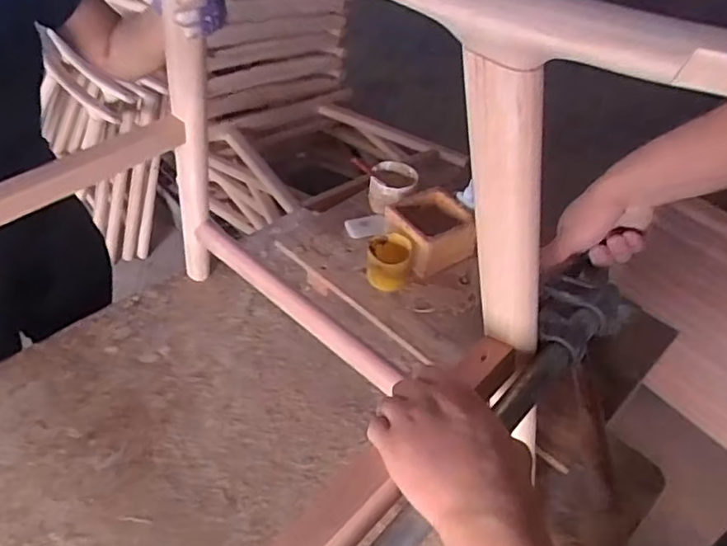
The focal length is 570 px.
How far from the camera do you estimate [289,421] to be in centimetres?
81.9

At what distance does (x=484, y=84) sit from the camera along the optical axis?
1.288ft

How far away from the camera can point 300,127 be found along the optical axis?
2.112 meters

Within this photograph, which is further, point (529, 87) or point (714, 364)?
point (714, 364)

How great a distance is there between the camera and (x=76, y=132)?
2.030 meters

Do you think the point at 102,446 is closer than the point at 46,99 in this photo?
Yes

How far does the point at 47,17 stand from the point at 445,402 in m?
0.726

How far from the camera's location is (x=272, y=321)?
95.5 cm

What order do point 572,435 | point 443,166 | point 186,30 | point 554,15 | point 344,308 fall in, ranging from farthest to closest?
point 443,166 → point 344,308 → point 572,435 → point 186,30 → point 554,15

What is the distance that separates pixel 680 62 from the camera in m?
0.294

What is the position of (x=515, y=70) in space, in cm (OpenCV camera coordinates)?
(9.8, -13.1, 36.7)

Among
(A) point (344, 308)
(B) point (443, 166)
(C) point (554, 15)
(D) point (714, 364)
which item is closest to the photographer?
(C) point (554, 15)

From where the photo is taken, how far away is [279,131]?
2.083 meters

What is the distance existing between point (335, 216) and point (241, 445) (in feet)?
1.569

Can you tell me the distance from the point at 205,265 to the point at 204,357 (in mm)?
183

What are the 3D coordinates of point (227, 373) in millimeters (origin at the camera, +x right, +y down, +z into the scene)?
(-209, 154, 873)

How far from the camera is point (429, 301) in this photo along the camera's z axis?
0.930 meters

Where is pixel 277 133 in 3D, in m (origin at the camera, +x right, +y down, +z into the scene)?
(-0.317, -0.514, 2.086)

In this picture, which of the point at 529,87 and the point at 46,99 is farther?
the point at 46,99

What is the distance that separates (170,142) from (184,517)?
482 millimetres

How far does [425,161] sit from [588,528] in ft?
4.587

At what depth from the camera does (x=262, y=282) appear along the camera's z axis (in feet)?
2.695

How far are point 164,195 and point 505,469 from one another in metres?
1.906
